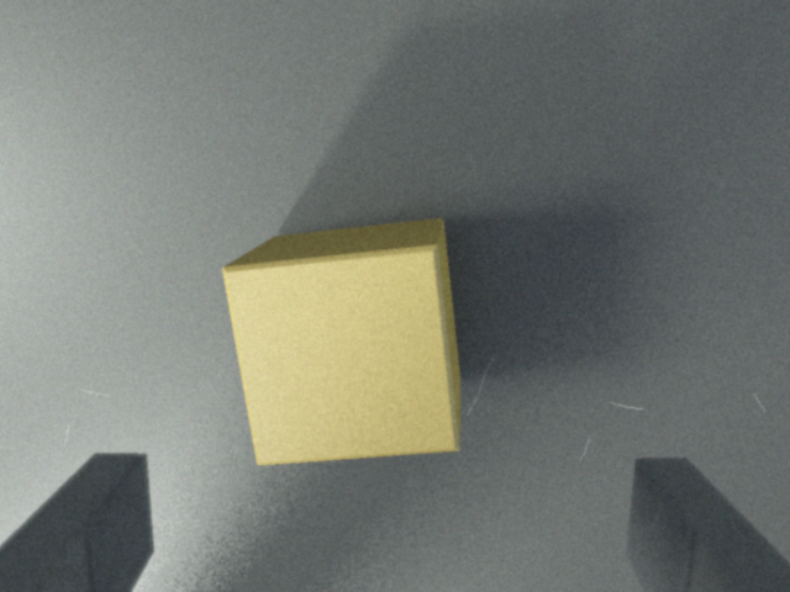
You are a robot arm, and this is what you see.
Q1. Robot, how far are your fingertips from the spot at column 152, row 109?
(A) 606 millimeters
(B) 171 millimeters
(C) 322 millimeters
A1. (B) 171 millimeters

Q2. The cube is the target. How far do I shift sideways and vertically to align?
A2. 12 millimeters to the left and 5 millimeters up

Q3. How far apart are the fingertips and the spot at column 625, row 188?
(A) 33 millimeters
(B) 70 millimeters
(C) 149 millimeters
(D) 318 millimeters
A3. (C) 149 millimeters

